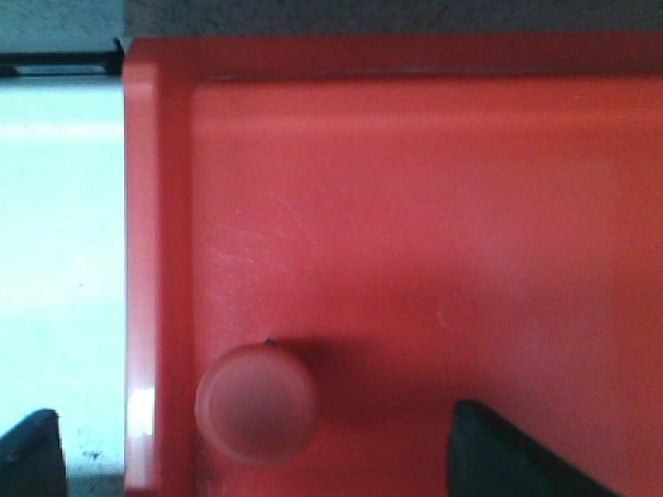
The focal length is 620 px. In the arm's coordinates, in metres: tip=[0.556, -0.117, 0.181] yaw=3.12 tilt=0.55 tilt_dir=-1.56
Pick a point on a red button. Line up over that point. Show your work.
Red button: pixel (256, 402)
Where the gripper would land: (273, 436)
Error right in the picture ≈ -0.005 m
Error up in the picture ≈ 0.010 m
Picture right, in the arm's axes = (cos(yaw), sin(yaw)) = (cos(3.12), sin(3.12)) = (-1.000, 0.022)
Picture up, in the arm's axes = (-sin(yaw), cos(yaw)) = (-0.022, -1.000)
Move = error right * picture right + error up * picture up = -0.005 * (-1.000, 0.022) + 0.010 * (-0.022, -1.000) = (0.005, -0.010) m
Target = tip + move = (0.556, -0.117) + (0.005, -0.010) = (0.561, -0.127) m
Distance to move = sqrt(0.005^2 + (-0.010)^2) = 0.011 m
Lined up to begin with (within 0.02 m)? 0.011 < 0.02, so yes
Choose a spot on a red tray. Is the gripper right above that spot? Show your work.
Red tray: pixel (423, 185)
Where the gripper would land: (273, 436)
Error right in the picture ≈ 0.068 m
Error up in the picture ≈ 0.102 m
Picture right, in the arm's axes = (cos(yaw), sin(yaw)) = (cos(3.12), sin(3.12)) = (-1.000, 0.022)
Picture up, in the arm's axes = (-sin(yaw), cos(yaw)) = (-0.022, -1.000)
Move = error right * picture right + error up * picture up = 0.068 * (-1.000, 0.022) + 0.102 * (-0.022, -1.000) = (-0.070, -0.101) m
Target = tip + move = (0.556, -0.117) + (-0.070, -0.101) = (0.486, -0.218) m
Distance to move = sqrt((-0.070)^2 + (-0.101)^2) = 0.123 m
Lined up (within 0.02 m)? 0.123 >= 0.02, so no
